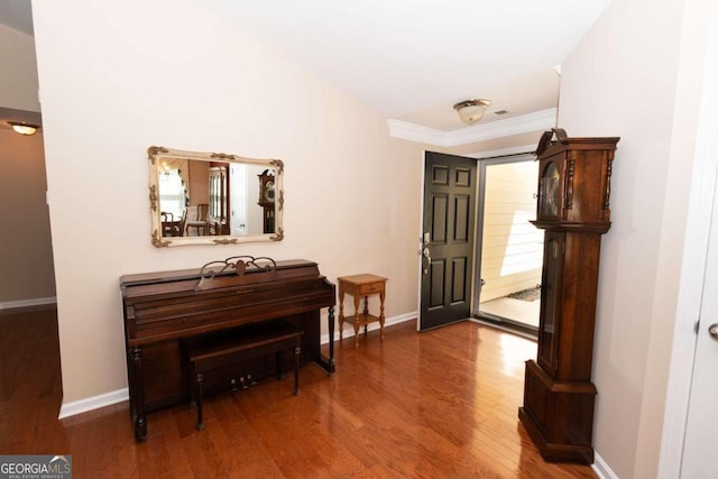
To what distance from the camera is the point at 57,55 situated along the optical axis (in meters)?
2.06

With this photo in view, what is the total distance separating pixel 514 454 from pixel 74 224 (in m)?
3.12

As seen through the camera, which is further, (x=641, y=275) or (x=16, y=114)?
(x=16, y=114)

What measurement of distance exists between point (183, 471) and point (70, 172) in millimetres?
1962

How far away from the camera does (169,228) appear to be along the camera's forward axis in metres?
2.52

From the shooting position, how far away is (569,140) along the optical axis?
1.73 meters

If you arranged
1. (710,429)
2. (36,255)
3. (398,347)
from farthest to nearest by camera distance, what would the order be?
(36,255) > (398,347) > (710,429)

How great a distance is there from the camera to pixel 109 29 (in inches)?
86.6

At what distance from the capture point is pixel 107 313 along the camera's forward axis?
233cm

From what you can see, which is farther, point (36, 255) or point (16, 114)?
point (36, 255)

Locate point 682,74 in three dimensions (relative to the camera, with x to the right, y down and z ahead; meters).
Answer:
(1.33, -0.68, 1.35)

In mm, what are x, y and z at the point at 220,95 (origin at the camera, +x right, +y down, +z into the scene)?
(-1111, -1151, 2645)

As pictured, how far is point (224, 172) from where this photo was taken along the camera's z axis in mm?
2734

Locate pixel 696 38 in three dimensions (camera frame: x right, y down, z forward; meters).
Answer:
(1.34, -0.80, 1.31)

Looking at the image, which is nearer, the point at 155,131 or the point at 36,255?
the point at 155,131

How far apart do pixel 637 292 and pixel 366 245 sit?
2.53m

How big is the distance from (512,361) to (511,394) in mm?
611

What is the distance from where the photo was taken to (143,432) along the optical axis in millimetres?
2025

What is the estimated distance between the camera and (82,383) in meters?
2.28

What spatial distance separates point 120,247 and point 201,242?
1.72 feet

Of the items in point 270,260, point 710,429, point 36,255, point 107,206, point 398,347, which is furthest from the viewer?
point 36,255

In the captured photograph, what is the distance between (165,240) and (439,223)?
2.75 meters

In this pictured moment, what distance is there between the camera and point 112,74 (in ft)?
7.32
